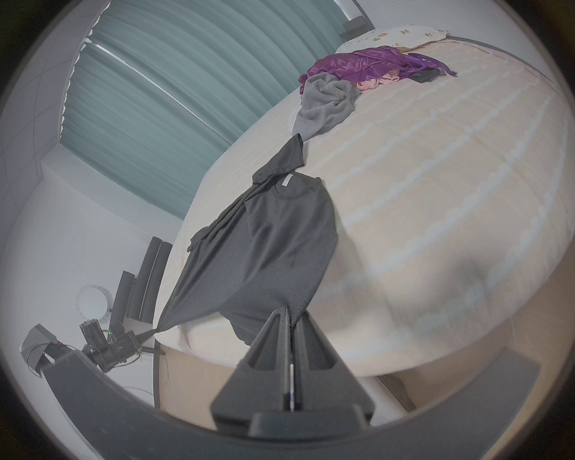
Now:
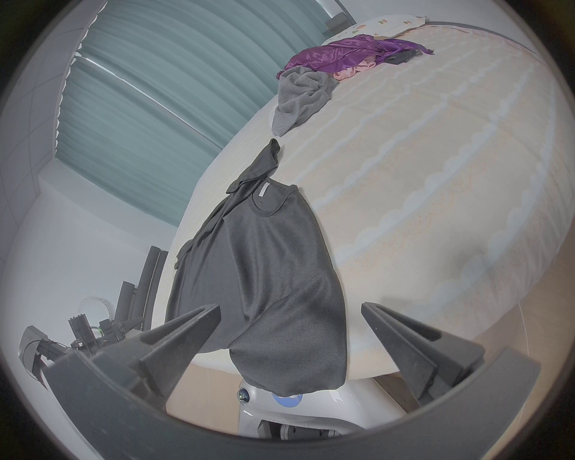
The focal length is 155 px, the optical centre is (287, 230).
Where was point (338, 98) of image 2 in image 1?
[363, 111]
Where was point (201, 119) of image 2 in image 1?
[212, 112]
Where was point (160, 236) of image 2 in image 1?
[162, 227]
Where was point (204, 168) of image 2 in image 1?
[212, 162]
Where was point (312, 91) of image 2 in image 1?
[338, 101]
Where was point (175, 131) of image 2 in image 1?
[185, 123]
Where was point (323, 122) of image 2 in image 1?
[349, 136]
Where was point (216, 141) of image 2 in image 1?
[225, 137]
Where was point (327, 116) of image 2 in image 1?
[352, 130]
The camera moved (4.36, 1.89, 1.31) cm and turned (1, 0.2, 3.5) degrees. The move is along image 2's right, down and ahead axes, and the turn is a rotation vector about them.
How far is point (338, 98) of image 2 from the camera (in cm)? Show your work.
Match in image 1: (363, 111)
Lens distortion: too large to triangulate
Estimated depth ≈ 28.4 cm
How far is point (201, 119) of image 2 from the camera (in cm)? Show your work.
Match in image 1: (212, 112)
Lens distortion: too large to triangulate
Estimated depth ≈ 120.5 cm
